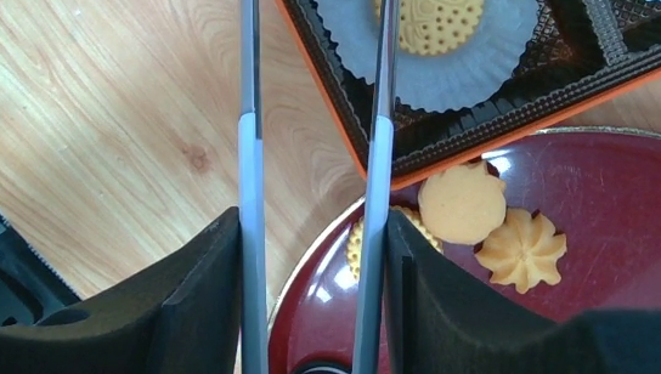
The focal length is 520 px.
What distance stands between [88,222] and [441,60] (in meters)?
0.21

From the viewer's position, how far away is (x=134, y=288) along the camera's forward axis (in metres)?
0.09

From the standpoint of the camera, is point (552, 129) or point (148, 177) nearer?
point (552, 129)

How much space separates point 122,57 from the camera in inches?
10.26

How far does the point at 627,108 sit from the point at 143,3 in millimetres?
237

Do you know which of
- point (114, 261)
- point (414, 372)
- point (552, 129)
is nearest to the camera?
point (414, 372)

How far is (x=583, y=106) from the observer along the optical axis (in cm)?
18.8

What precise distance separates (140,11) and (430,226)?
17.6 centimetres

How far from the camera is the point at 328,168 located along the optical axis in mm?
266

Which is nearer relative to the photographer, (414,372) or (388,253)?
(414,372)

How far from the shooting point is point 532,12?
212mm

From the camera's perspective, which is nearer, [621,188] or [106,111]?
[621,188]

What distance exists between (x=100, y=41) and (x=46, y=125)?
0.06 metres

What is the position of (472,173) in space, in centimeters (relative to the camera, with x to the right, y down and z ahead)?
(6.5, -0.7, 24.0)

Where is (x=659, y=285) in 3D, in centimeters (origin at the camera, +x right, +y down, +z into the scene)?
(16.4, 4.9, 26.1)

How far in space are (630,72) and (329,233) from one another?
143 millimetres

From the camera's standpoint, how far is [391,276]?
99 millimetres

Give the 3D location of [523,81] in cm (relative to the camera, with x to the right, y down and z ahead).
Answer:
(8.3, -4.6, 22.2)

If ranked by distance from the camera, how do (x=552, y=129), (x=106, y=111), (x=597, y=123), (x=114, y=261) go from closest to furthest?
(x=552, y=129) < (x=597, y=123) < (x=106, y=111) < (x=114, y=261)

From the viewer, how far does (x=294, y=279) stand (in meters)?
0.26

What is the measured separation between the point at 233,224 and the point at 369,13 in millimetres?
136

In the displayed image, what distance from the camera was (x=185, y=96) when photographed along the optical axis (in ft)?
0.86

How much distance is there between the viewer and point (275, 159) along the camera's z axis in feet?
0.88
